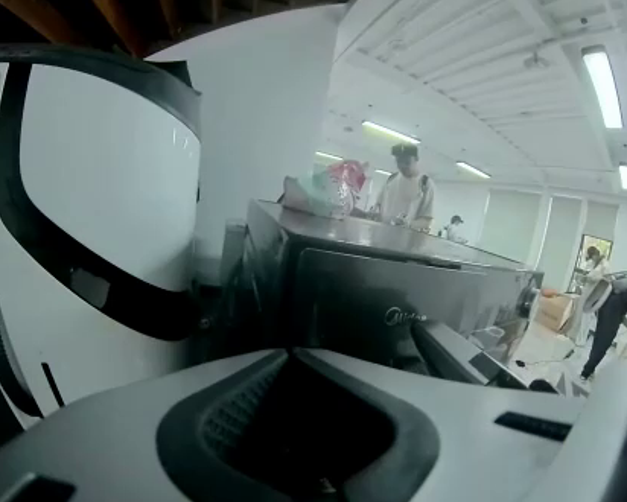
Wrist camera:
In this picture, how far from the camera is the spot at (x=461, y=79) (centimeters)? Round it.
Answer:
~225 centimeters
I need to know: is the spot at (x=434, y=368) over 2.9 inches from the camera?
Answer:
Yes
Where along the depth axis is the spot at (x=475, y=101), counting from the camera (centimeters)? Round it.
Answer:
~267 centimeters
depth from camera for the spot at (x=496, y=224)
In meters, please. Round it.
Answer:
~5.27 meters
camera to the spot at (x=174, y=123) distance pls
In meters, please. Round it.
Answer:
~0.29 meters
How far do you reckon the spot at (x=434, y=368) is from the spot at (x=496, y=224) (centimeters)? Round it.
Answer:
~700 centimeters
